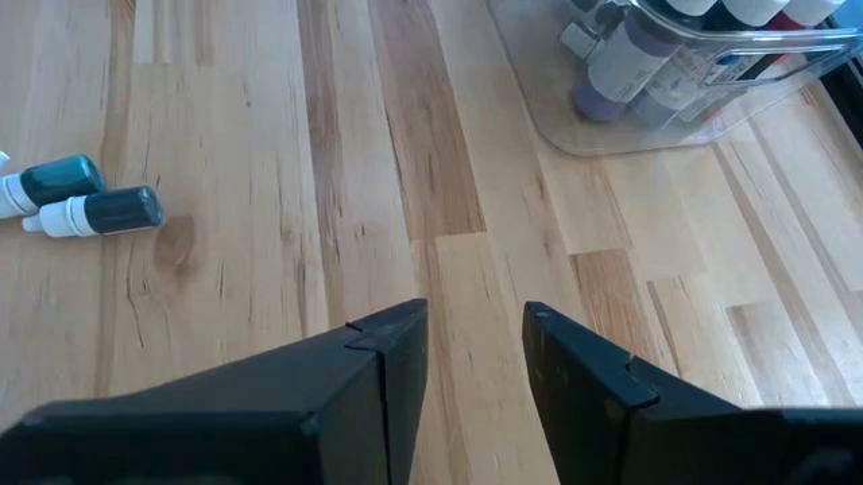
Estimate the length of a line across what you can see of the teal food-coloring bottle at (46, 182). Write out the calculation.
Real size ≈ 1.8 cm
Opposite edges: (41, 164), (53, 203)
Size in pixels = √((53 − 41)² + (203 − 164)²) = 41 px
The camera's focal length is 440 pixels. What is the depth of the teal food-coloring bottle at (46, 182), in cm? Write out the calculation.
Depth = focal length × real size ÷ size in pixels = 440 × 1.8 ÷ 41 = 19.3 cm
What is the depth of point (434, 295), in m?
0.22
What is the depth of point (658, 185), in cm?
28.3
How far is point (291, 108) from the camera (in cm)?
24.7
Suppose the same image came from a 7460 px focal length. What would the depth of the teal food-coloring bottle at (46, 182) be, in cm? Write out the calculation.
Depth = focal length × real size ÷ size in pixels = 7460 × 1.8 ÷ 41 = 327.5 cm
